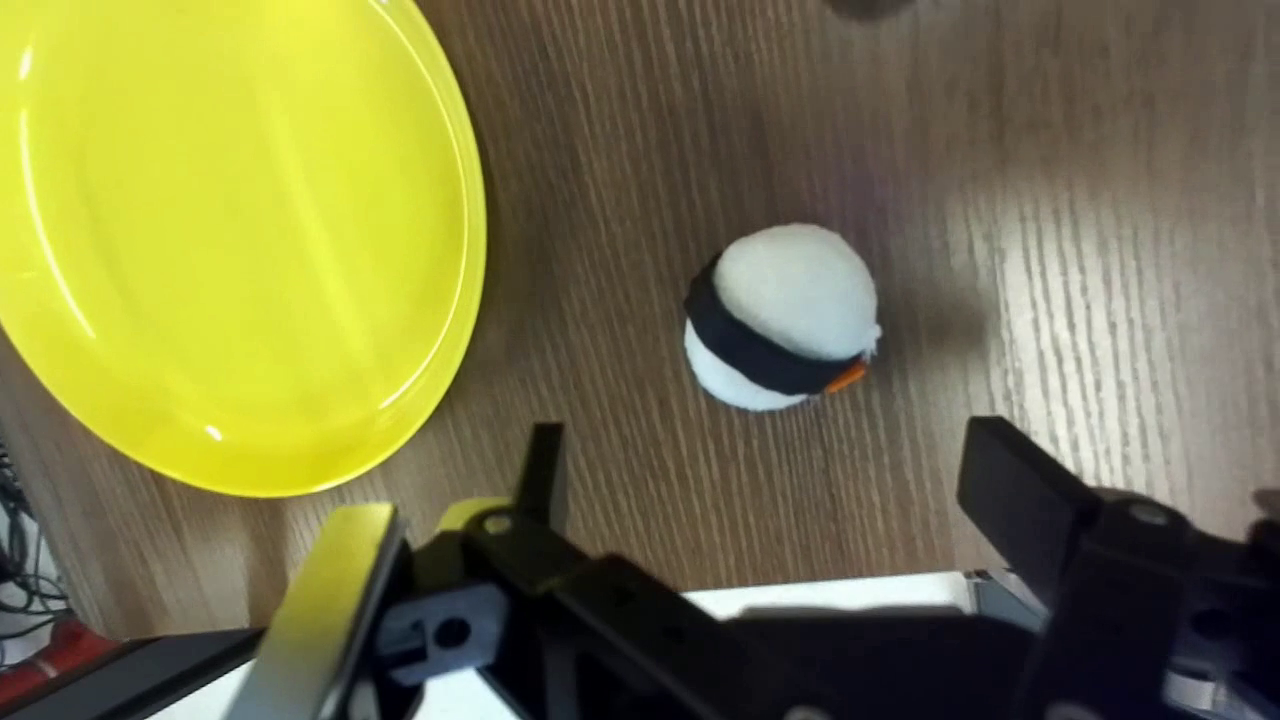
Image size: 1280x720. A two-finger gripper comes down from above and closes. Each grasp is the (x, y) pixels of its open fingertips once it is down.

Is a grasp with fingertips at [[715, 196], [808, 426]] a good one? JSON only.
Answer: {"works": true}

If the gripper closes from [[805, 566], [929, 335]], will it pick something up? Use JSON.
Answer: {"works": false, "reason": "misses"}

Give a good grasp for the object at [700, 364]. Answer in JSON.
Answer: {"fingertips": [[656, 275], [917, 345]]}

